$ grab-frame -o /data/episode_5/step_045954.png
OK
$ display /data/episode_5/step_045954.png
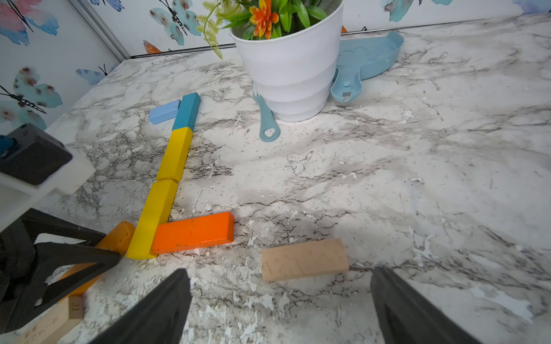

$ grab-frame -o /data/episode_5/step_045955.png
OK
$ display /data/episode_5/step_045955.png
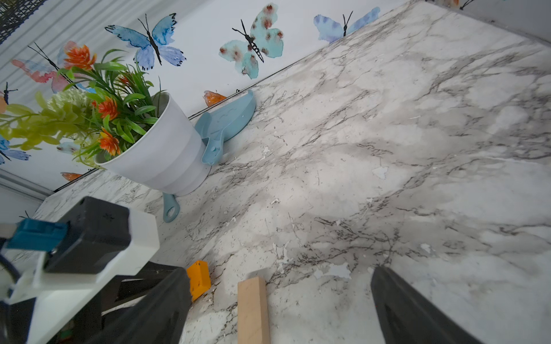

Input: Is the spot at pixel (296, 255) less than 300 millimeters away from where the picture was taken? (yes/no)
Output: yes
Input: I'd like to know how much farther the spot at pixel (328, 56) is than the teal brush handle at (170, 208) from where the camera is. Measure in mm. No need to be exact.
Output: 60 millimeters
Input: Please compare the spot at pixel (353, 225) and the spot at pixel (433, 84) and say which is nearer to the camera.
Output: the spot at pixel (353, 225)
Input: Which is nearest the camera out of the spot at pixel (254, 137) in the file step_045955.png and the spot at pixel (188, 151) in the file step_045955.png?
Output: the spot at pixel (188, 151) in the file step_045955.png
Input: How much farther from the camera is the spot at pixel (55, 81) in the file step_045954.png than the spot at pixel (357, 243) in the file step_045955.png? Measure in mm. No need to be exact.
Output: 336 millimeters
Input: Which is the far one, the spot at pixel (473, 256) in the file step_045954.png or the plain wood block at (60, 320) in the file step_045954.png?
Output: the plain wood block at (60, 320) in the file step_045954.png
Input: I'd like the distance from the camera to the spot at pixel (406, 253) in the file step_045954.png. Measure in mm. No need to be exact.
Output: 168 millimeters
